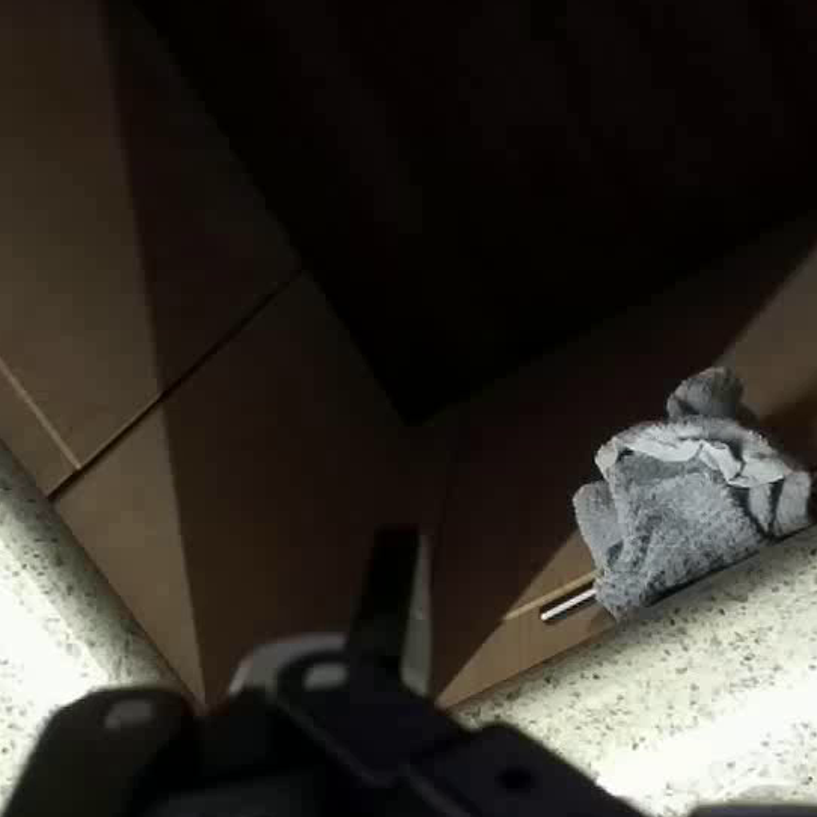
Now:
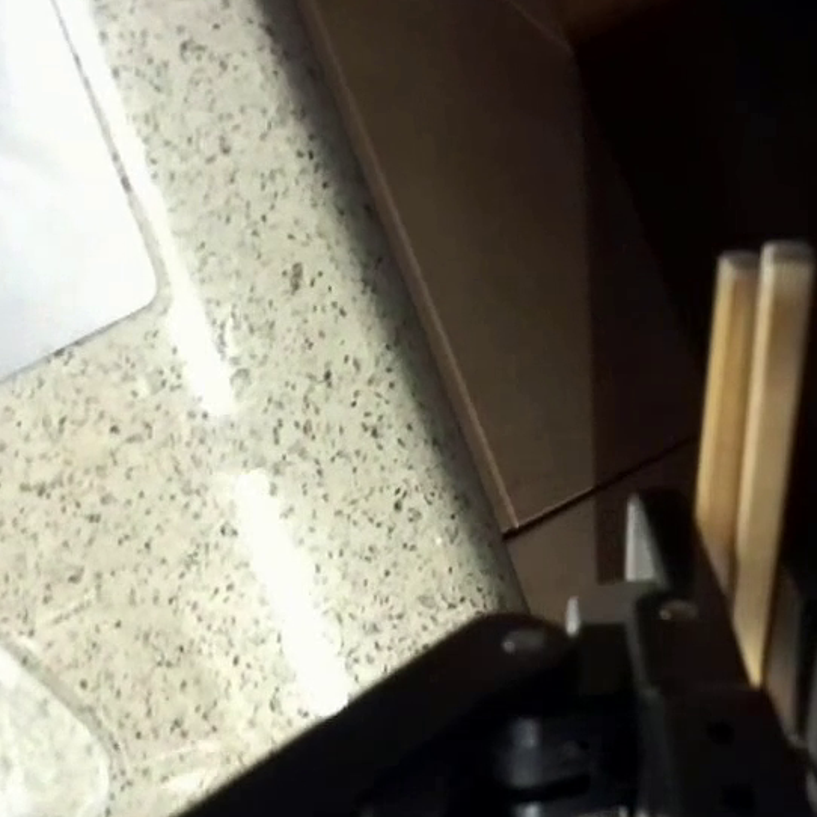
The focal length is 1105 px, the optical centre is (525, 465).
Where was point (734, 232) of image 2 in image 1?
[284, 72]
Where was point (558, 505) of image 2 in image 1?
[121, 431]
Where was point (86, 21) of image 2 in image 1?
out of view
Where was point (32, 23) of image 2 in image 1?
out of view
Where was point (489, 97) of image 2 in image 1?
out of view
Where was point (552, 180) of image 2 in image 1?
[67, 78]
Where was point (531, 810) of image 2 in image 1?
on the gripper
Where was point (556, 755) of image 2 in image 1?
on the gripper
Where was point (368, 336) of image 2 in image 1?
out of view
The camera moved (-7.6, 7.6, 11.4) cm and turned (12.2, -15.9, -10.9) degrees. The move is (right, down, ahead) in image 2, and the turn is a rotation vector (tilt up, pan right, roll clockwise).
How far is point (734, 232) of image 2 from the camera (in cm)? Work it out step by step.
Match in image 1: (284, 72)
Lens distortion: small
Without the rotation = (284, 72) rotated by (-12.2, 15.9, 10.9) degrees = (650, 318)
Disparity in y = 318 − 232 = 86 px
Pixels from centre = 318 − 465 = -147 px
Depth = (focal length × move down − pixels from centre × move ahead) / disparity = (1105 × 7.6 − (-147) × 11.4) / 86 = (8398 − (-1675.8)) / 86 = 10073.8 / 86 = 117.1 cm
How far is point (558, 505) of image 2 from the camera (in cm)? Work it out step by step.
Match in image 1: (121, 431)
Lens distortion: small
Without the rotation = (121, 431) rotated by (-12.2, 15.9, 10.9) degrees = (432, 619)
Disparity in x = 432 − 558 = -126 px
Pixels from centre = 432 − 525 = -93 px
Depth = (focal length × move right − pixels from centre × move ahead) / disparity = (1105 × (-7.6) − (-93) × 11.4) / (-126) = (-8398 − (-1060.2)) / (-126) = -7337.8 / (-126) = 58.2 cm
